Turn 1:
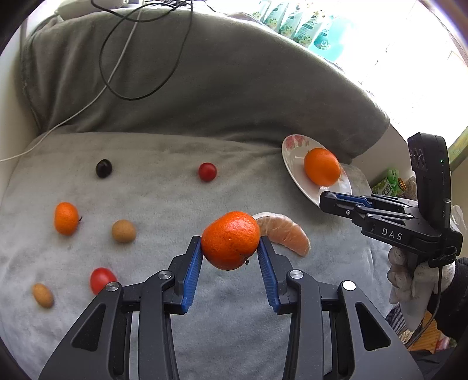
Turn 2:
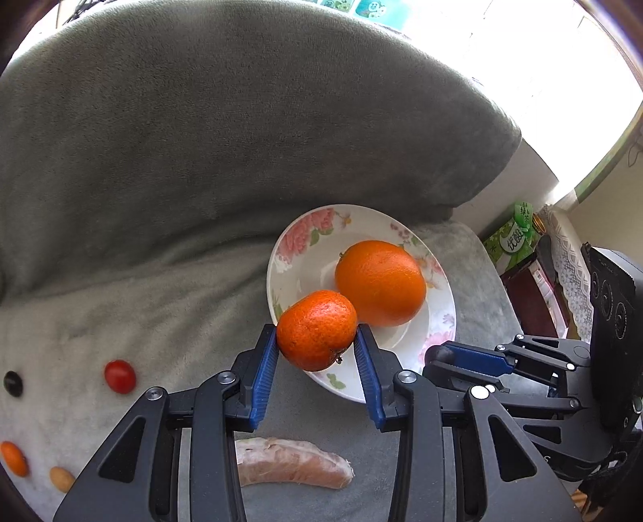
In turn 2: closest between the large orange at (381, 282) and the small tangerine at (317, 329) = the small tangerine
